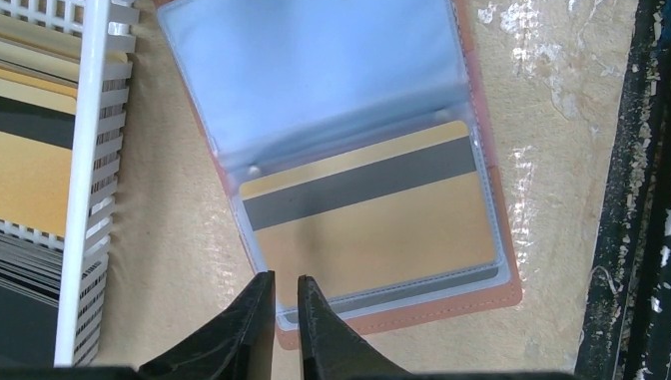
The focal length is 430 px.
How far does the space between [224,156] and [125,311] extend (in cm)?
9.9

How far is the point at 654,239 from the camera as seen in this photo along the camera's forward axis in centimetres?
16.7

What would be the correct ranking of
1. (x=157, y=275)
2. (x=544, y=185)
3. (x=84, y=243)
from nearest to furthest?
(x=84, y=243) → (x=544, y=185) → (x=157, y=275)

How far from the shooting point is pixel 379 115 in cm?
15.3

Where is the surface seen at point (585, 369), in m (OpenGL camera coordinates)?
(0.106, -0.077, -0.185)

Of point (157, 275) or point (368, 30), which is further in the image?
point (157, 275)

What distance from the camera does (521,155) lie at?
0.537 ft

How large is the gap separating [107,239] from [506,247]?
0.552ft

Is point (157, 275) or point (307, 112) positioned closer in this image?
point (307, 112)

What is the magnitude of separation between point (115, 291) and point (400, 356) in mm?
137

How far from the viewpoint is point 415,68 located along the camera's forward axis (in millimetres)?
148

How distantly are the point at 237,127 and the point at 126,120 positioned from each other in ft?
0.17

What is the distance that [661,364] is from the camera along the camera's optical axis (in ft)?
0.58

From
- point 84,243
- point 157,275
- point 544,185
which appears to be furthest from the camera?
point 157,275

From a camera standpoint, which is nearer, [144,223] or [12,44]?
[12,44]

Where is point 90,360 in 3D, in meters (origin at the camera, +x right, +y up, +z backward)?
(-0.122, -0.084, -0.200)

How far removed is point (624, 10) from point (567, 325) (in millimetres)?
119

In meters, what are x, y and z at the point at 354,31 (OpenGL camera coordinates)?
(0.006, 0.053, -0.146)

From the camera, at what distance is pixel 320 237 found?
165mm

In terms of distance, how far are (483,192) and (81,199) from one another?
139 millimetres

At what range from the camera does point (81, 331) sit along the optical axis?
0.18m

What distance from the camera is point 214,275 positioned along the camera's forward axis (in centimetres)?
18.9

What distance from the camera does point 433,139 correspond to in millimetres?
153
